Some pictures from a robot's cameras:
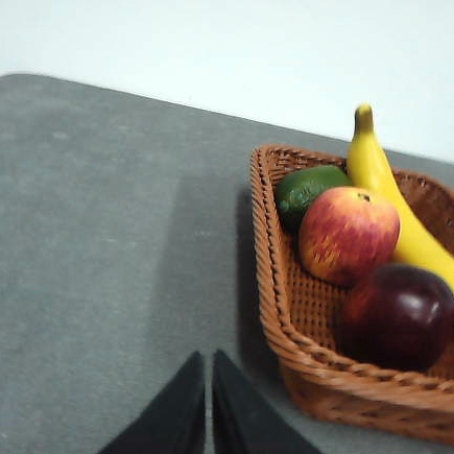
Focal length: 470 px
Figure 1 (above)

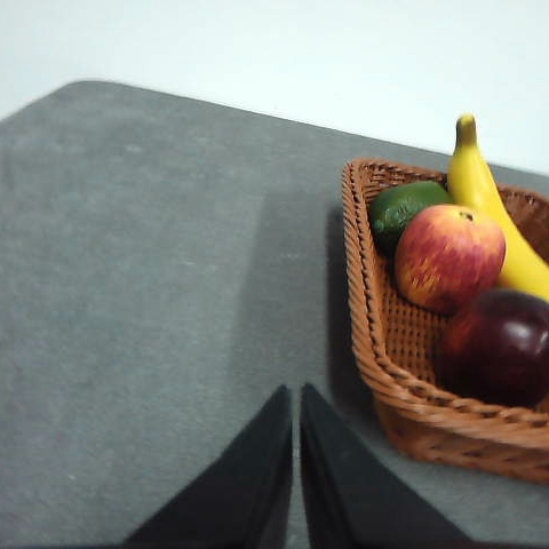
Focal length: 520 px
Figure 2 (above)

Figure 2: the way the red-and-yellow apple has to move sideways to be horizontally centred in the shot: left.
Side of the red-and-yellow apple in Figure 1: right.
